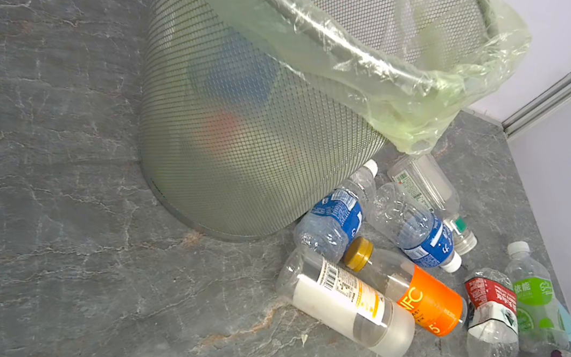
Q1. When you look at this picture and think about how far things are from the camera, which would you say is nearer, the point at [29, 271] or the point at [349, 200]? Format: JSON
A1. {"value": "point at [29, 271]"}

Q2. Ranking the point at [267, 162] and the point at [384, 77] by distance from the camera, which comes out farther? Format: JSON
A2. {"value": "point at [267, 162]"}

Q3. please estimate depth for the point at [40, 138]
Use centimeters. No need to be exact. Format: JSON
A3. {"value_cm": 38}

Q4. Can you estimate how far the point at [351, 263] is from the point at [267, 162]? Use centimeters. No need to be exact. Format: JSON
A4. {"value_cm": 20}

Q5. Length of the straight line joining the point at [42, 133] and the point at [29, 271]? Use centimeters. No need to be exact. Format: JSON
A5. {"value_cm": 13}

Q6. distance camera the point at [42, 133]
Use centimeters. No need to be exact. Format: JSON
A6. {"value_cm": 39}

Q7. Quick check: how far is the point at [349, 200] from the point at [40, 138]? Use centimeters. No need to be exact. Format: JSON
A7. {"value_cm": 33}

